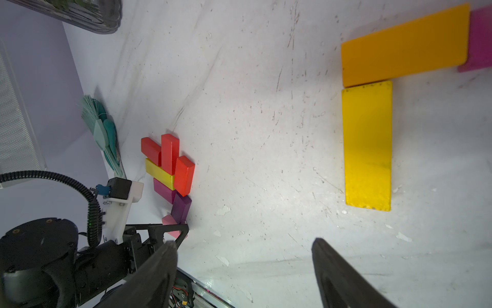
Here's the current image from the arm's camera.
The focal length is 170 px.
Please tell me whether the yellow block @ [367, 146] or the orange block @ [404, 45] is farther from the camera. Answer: The yellow block
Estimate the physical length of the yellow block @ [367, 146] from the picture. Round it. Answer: Approx. 4 inches
